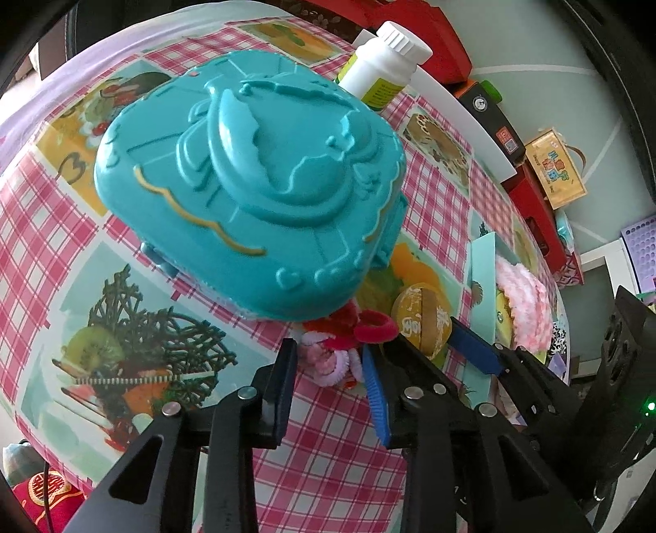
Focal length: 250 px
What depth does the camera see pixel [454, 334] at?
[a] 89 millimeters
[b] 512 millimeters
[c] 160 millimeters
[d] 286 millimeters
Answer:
c
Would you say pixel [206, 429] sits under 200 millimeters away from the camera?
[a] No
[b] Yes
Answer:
b
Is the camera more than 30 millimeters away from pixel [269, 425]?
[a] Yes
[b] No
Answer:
a
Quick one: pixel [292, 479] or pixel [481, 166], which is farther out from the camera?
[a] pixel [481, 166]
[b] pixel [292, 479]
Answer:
a
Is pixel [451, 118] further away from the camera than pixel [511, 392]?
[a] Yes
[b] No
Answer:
a
